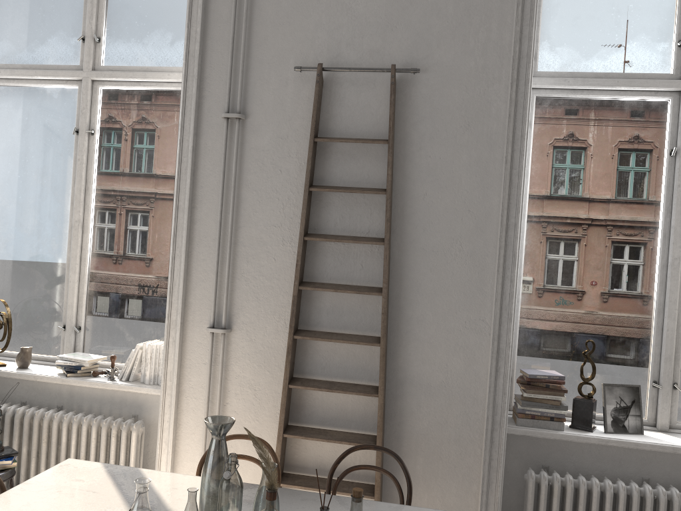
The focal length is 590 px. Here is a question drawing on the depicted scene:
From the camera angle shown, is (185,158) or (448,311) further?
(185,158)

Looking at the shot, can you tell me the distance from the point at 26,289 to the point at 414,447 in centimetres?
278

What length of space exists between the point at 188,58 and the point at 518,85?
1.77 metres

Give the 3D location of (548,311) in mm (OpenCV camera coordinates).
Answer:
(1211, 293, 3425)

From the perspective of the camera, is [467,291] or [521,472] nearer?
[467,291]

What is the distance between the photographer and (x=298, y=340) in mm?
3152

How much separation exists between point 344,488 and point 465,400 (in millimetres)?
762

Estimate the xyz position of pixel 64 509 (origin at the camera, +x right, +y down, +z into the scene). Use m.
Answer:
(-1.04, 0.93, 2.22)

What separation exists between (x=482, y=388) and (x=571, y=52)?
78.7 inches

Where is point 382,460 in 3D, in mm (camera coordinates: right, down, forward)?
(217, 1029, 3032)

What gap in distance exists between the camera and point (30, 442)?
140 inches

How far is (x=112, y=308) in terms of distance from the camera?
388cm

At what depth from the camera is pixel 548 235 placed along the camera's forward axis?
3.43 meters

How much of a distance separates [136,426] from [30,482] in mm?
987

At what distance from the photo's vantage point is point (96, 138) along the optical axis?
12.8 feet

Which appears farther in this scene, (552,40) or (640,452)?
(552,40)

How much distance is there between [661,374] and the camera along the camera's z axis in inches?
129

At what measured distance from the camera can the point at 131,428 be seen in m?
3.45

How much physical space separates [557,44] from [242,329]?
2.43 meters

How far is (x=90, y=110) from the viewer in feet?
12.7

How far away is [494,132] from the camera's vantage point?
298 centimetres

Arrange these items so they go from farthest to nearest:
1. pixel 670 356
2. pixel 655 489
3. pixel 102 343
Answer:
1. pixel 102 343
2. pixel 670 356
3. pixel 655 489

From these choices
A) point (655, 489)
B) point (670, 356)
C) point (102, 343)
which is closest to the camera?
point (655, 489)
